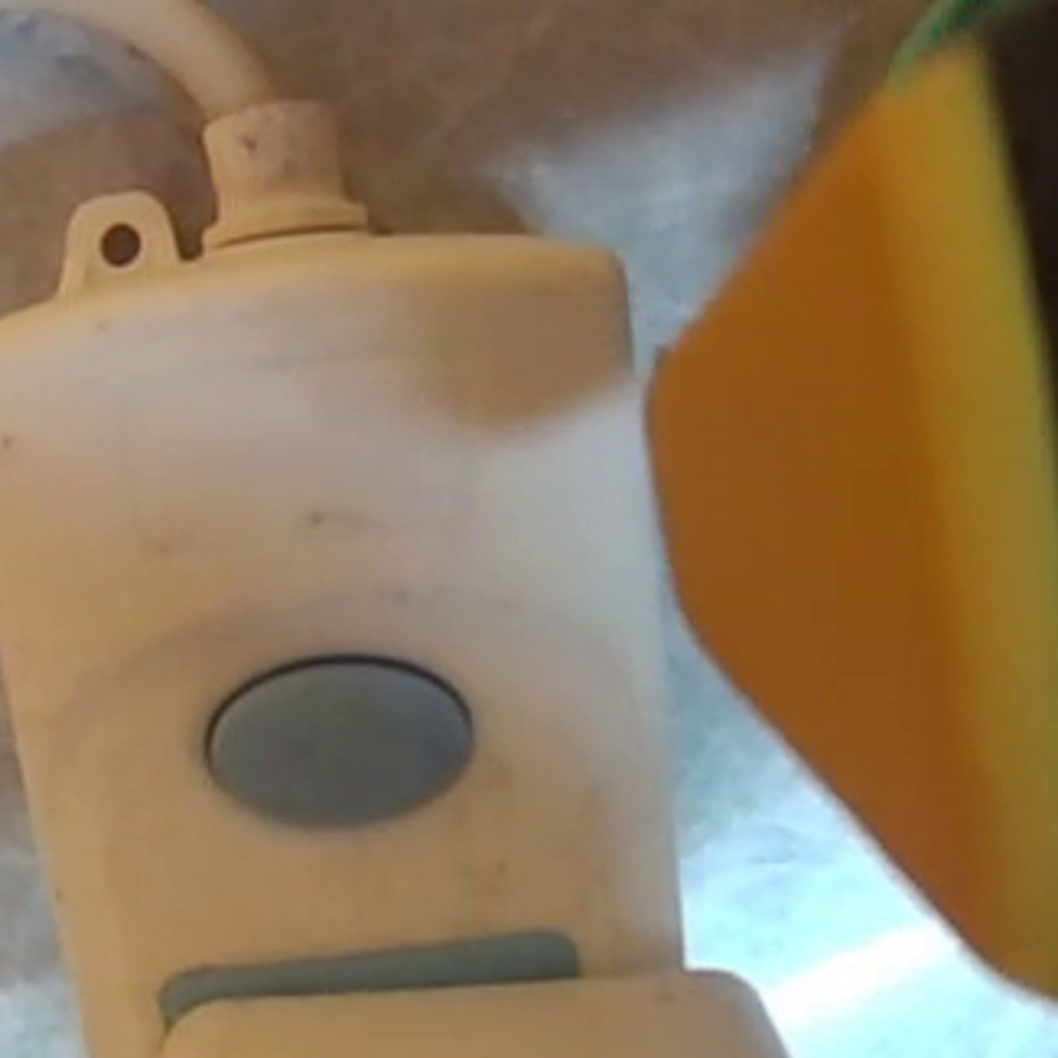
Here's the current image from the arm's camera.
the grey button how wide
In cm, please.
1.3 cm
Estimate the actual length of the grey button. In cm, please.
1.9 cm
